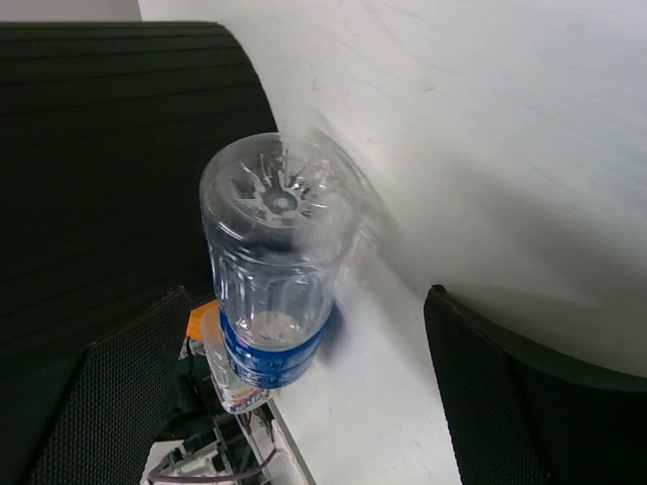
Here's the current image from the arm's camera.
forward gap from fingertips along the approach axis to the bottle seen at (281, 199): 3.3 cm
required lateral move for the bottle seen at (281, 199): left
